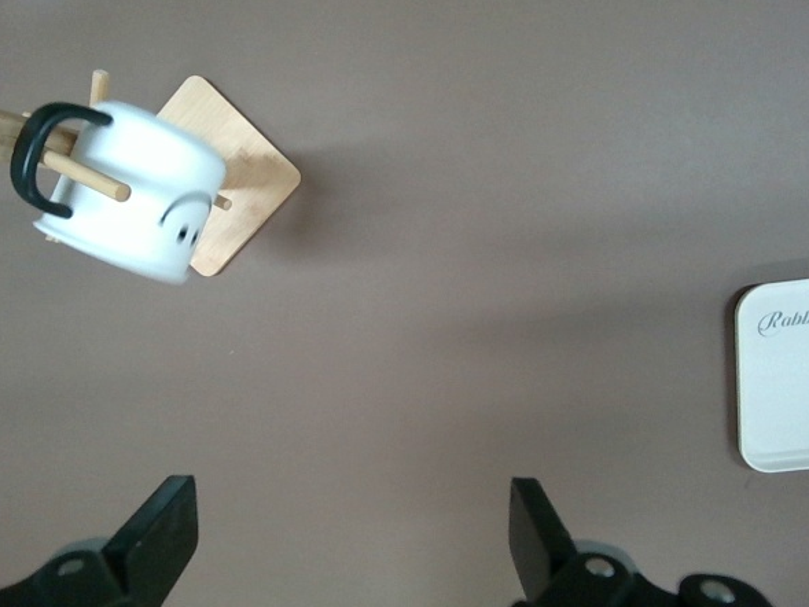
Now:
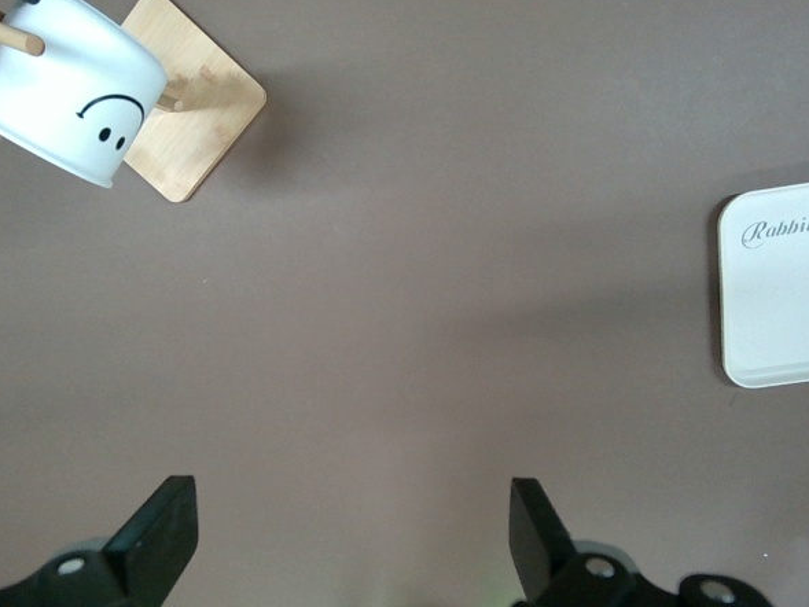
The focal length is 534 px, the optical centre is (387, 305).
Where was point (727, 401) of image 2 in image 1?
[741, 483]
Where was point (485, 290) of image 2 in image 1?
[507, 369]
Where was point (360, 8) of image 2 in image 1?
[395, 98]
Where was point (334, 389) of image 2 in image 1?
[355, 461]
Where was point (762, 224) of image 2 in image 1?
[778, 314]
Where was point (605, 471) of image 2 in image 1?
[621, 549]
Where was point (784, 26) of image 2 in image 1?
[798, 130]
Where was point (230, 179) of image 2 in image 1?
[261, 254]
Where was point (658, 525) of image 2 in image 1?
hidden
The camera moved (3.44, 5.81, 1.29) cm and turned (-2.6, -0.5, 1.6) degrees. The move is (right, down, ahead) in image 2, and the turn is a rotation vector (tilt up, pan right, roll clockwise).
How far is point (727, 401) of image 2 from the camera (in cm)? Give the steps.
Match in image 1: (741, 483)
Lens distortion: small
Without the rotation = (741, 483) rotated by (2.6, 0.5, -1.6) degrees = (747, 448)
Shift in y = 448 - 401 = 47 px
Pixels from centre = 448 - 305 = 143 px
Depth = (focal length * move down - pixels from centre * move ahead) / shift = (534 * 5.81 - 143 * 1.29) / 47 = (3102.54 - 184.47) / 47 = 2918.07 / 47 = 62.1 cm
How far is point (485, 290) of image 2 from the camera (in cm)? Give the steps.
Match in image 1: (507, 369)
Lens distortion: small
Without the rotation = (507, 369) rotated by (2.6, 0.5, -1.6) degrees = (513, 341)
Shift in y = 341 - 290 = 51 px
Pixels from centre = 341 - 305 = 36 px
Depth = (focal length * move down - pixels from centre * move ahead) / shift = (534 * 5.81 - 36 * 1.29) / 51 = (3102.54 - 46.44) / 51 = 3056.1 / 51 = 59.9 cm
